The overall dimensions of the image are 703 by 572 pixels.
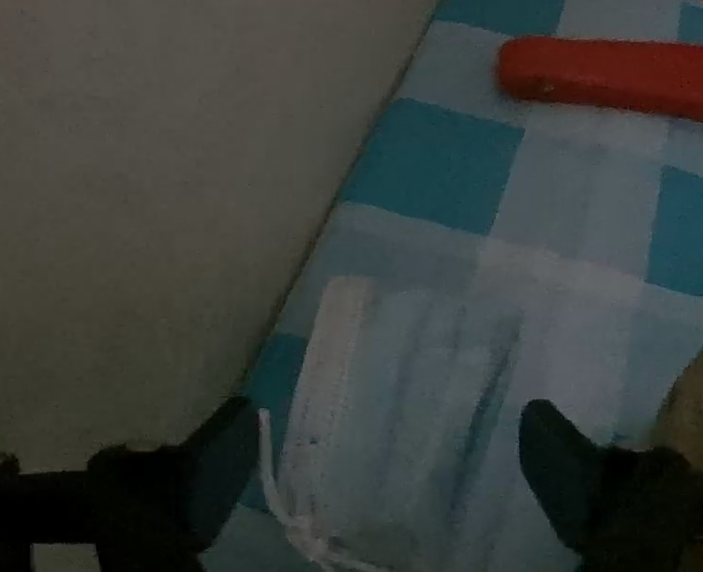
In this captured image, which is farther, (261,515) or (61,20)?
(261,515)

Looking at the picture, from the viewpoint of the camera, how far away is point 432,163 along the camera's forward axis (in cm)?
24.1

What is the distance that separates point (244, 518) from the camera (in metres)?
0.18

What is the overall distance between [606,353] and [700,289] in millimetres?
42

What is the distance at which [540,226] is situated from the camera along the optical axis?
0.731 ft

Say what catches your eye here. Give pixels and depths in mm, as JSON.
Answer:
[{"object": "blue face masks", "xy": [400, 415], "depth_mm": 158}]

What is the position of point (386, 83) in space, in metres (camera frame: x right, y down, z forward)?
(0.013, -0.078, 0.262)

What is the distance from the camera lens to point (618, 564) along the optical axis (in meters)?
0.07

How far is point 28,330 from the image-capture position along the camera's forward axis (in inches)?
4.43

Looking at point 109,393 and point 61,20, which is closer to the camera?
point 61,20

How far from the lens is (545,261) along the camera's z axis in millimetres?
215

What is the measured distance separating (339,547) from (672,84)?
0.21 m

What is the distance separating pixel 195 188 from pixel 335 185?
0.10 m

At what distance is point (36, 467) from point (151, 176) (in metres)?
0.06

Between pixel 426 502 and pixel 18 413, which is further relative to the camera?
pixel 426 502

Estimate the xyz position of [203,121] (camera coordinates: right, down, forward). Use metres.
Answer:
(-0.033, -0.036, 0.148)

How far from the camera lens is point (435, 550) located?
0.541ft

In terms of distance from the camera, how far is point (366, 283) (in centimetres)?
18.7
